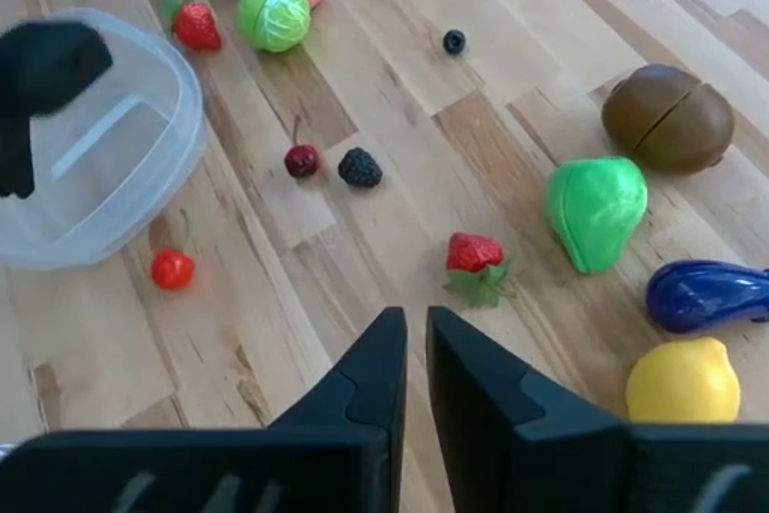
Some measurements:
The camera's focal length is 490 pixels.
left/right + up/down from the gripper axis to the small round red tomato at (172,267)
left 13.5 centimeters and down 6.4 centimeters
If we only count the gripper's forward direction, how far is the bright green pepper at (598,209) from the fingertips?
13.9 centimeters
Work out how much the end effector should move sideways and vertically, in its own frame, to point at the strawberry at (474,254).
right 4.4 centimeters and down 4.1 centimeters
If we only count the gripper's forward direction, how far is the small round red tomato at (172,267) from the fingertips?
18.2 centimeters
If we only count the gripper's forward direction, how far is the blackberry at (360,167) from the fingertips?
20.4 centimeters
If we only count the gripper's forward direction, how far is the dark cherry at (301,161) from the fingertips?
21.5 centimeters
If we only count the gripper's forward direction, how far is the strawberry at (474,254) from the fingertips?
14.6 centimeters
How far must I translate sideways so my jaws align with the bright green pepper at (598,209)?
right 10.2 centimeters
